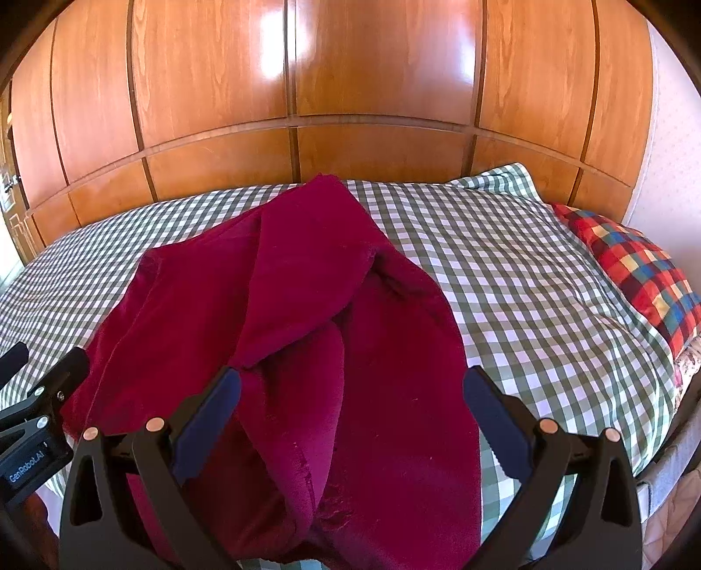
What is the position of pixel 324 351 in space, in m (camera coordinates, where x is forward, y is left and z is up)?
(0.208, 0.018, -0.045)

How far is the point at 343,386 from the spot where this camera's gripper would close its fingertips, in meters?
0.071

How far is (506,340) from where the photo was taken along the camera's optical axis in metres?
0.250

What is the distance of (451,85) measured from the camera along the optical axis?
0.444 meters

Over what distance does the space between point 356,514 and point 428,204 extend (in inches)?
18.94

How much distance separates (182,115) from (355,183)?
0.464 m

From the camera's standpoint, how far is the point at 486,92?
448mm

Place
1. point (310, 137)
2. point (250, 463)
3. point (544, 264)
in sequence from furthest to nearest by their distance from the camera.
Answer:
point (310, 137) > point (544, 264) > point (250, 463)

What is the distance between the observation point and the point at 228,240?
324mm

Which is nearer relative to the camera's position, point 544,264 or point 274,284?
point 274,284

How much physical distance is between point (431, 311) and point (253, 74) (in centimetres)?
59.2

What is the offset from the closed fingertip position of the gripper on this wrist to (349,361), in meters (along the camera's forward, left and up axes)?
(0.086, -0.001, -0.018)

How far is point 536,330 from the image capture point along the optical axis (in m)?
0.259

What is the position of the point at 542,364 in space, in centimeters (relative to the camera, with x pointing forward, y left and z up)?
(22.3, -20.4, -7.5)

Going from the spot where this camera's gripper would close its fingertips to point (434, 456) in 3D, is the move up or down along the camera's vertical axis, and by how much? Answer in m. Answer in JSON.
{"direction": "down", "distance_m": 0.074}

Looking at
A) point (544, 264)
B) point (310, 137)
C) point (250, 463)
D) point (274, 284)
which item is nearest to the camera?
point (250, 463)

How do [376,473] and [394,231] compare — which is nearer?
[376,473]

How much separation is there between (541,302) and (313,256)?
29.8 cm

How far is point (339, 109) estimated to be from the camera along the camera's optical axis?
0.487 meters

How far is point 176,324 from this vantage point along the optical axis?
0.746ft

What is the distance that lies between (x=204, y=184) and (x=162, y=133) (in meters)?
0.193

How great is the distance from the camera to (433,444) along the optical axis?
0.528 feet

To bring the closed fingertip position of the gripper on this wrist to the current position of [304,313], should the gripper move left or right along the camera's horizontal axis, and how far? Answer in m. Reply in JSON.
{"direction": "left", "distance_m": 0.036}

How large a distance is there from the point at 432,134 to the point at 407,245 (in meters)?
0.355

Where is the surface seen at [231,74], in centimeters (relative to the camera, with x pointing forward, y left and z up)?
(41.4, 25.5, 48.3)

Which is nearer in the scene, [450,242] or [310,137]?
[450,242]

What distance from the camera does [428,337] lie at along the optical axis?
229mm
